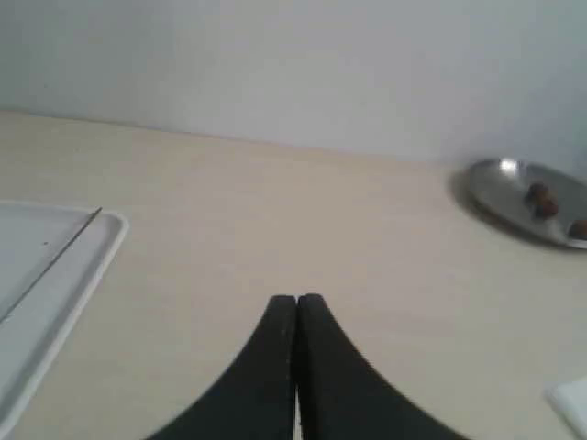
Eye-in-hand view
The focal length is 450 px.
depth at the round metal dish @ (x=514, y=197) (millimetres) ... 624
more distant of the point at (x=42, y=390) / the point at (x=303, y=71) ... point at (x=303, y=71)
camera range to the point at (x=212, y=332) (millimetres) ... 357
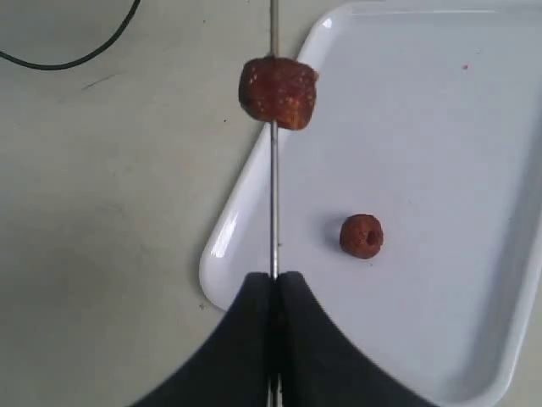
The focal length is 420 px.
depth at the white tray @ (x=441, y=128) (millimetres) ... 268
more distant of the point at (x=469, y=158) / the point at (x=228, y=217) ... point at (x=228, y=217)
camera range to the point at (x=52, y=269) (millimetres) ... 368
